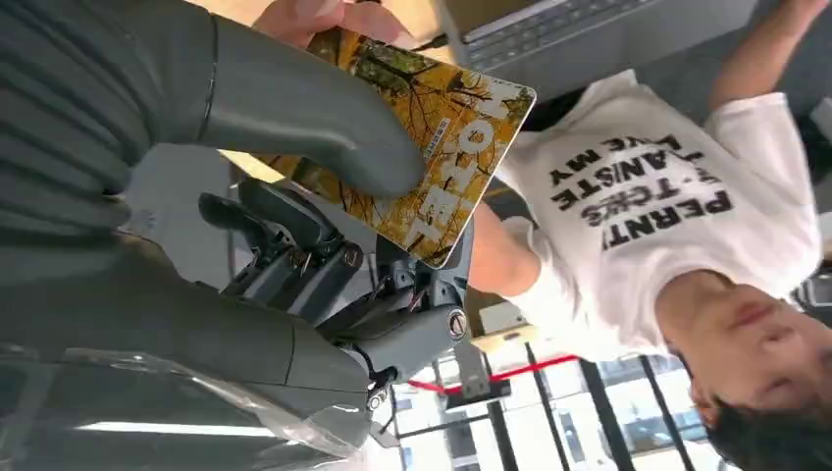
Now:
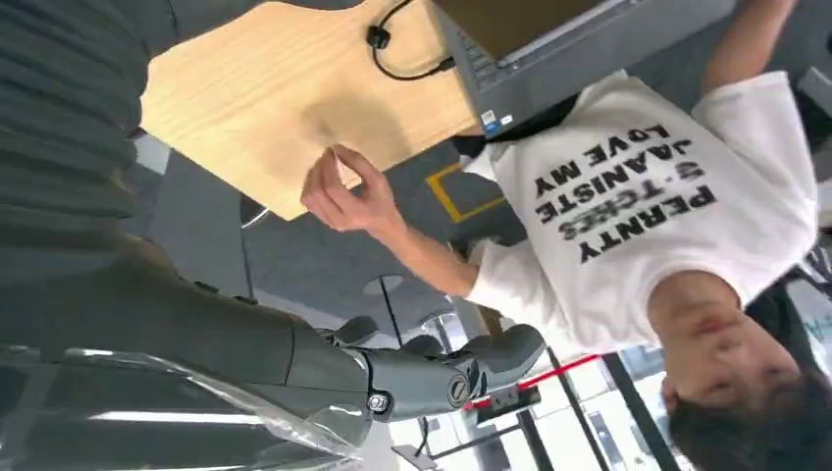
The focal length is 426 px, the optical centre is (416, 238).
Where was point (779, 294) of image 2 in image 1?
hidden
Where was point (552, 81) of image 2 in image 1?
[553, 74]
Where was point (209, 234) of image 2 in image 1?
[193, 189]
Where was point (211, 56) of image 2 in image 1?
out of view
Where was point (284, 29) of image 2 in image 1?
out of view
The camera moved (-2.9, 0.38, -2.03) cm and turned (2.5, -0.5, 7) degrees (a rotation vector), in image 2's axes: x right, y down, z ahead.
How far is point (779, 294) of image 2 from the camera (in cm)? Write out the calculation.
Same point in image 1: hidden, so can't triangulate
Depth: about 140.8 cm
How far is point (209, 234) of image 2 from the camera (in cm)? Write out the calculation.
Same point in image 1: (193, 189)
Lens distortion: small
Corrected for the turn = (193, 189) rotated by (-2.5, 0.5, -7) degrees = (195, 235)
Disparity in x = 195 - 209 = -14 px
Pixels from centre = 195 - 416 = -221 px
Depth = (focal length * move right - pixels from centre * move ahead) / disparity = (426 * (-2.9) - (-221) * (-2.03)) / (-14) = (-1235.4 - 448.63) / (-14) = -1684.03 / (-14) = 120.3 cm
